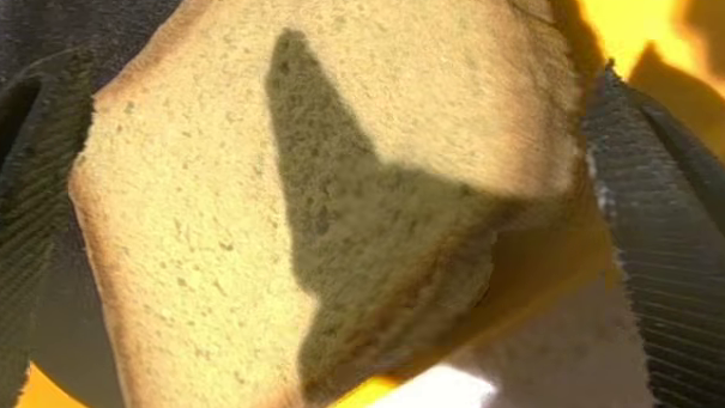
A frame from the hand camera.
In the real scene, the bread located at <319, 150> and point <197, 120> are separated by 3.5 centimetres, point to point.
Between point <501, 320> and point <246, 194>, the distance is 5.9 centimetres.
The bread located at <319, 150> is at a depth of 16.0 centimetres.
The estimated distance from point <370, 397> to point <363, 215> is 5.1 centimetres.
